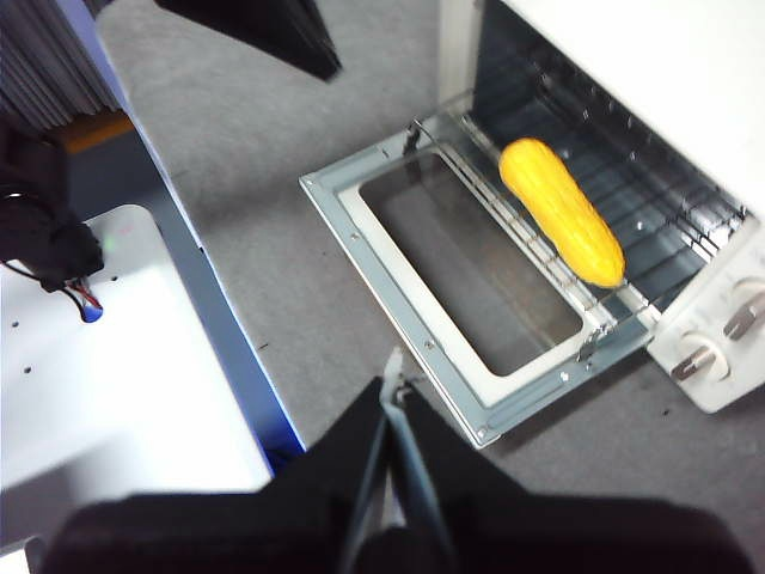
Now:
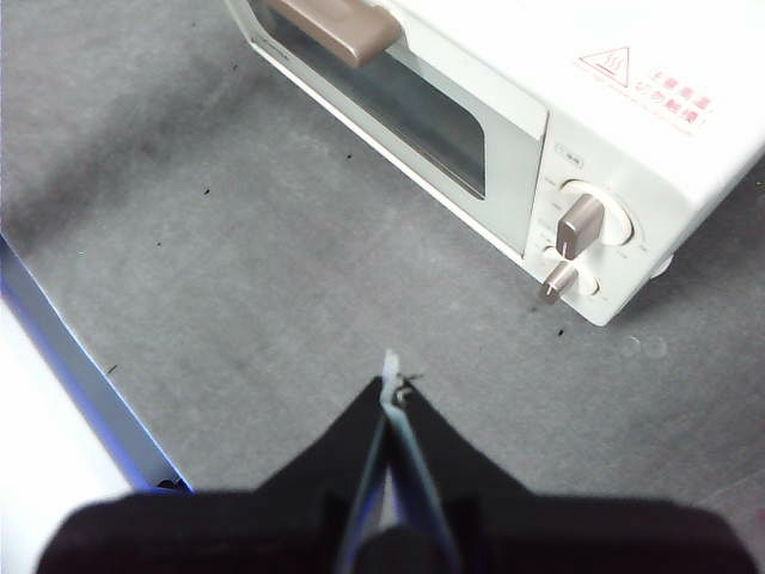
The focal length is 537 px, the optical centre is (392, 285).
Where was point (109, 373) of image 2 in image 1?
[260, 349]
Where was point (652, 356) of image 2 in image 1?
[742, 452]
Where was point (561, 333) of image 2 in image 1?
[666, 413]
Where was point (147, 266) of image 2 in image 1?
[310, 268]
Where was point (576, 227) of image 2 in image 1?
[755, 314]
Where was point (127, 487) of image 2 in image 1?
[257, 450]
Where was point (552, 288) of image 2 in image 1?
[693, 365]
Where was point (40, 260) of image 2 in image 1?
[217, 240]
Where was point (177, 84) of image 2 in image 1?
[362, 131]
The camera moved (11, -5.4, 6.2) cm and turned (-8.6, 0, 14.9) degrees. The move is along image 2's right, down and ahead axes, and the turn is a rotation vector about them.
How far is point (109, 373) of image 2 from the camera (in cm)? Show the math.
Match in image 1: (260, 349)
Lens distortion: small
Without the rotation = (260, 349) rotated by (8.6, 0, -14.9) degrees = (272, 300)
Parallax in x = 272 - 109 = 163 px
Pixels from centre = 272 - 392 = -120 px
Depth = (focal length * move right - pixels from centre * move ahead) / parallax = (537 * 11 - (-120) * 6.2) / 163 = (5907 - (-744)) / 163 = 6651 / 163 = 40.8 cm
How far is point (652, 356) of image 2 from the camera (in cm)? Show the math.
Match in image 1: (742, 452)
Lens distortion: small
Without the rotation = (742, 452) rotated by (8.6, 0, -14.9) degrees = (755, 276)
Parallax in x = 755 - 652 = 103 px
Pixels from centre = 755 - 392 = 363 px
Depth = (focal length * move right - pixels from centre * move ahead) / parallax = (537 * 11 - 363 * 6.2) / 103 = (5907 - 2250.6) / 103 = 3656.4 / 103 = 35.5 cm
